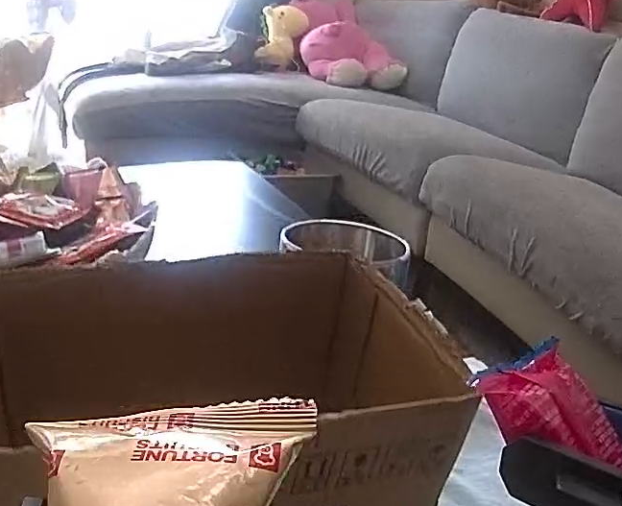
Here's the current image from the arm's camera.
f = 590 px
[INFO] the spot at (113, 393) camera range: 0.352 m
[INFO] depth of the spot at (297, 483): 0.239 m
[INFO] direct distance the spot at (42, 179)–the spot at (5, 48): 0.157 m
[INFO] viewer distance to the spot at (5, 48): 0.452 m
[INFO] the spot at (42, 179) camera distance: 0.564 m
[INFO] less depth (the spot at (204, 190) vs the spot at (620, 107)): the spot at (204, 190)
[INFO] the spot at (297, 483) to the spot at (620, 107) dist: 1.666 m
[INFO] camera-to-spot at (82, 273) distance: 0.313 m
